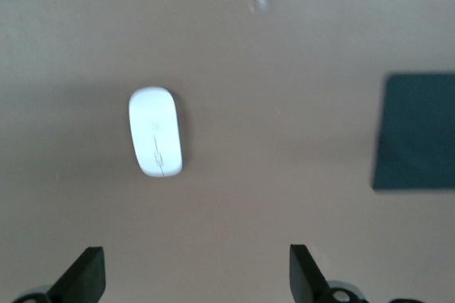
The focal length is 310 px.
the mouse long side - 118 mm
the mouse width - 59 mm
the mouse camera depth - 384 mm
